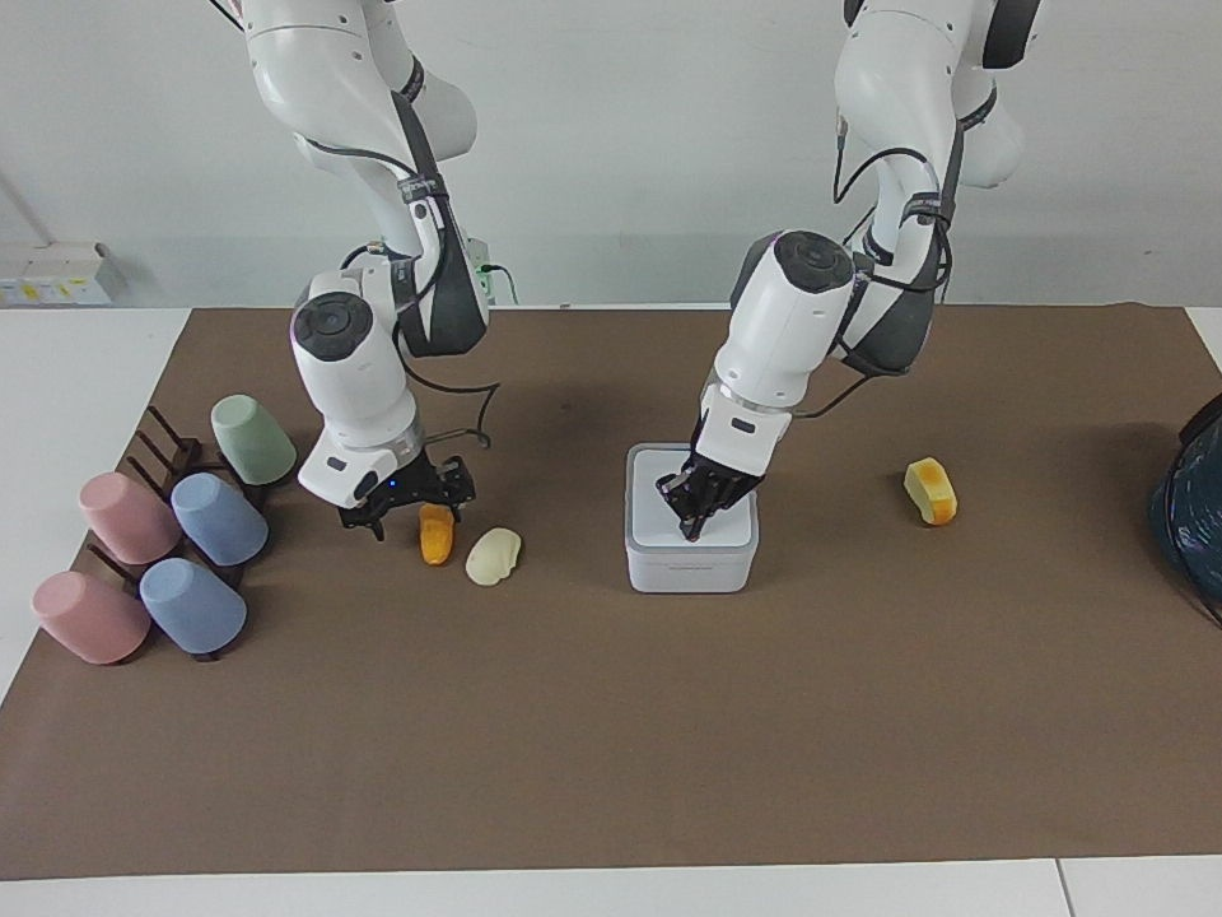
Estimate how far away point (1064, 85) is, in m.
1.633
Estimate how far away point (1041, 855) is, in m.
0.790
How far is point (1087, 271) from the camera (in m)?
2.056
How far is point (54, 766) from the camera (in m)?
0.821
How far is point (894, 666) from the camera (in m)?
0.904
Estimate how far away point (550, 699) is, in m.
0.875
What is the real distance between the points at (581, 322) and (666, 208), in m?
0.742
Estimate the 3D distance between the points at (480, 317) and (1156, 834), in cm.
87.8
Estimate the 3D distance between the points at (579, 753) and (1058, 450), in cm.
76.1
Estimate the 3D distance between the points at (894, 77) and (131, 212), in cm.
179.4
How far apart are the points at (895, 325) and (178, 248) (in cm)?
184.3
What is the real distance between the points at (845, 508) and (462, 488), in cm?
49.1
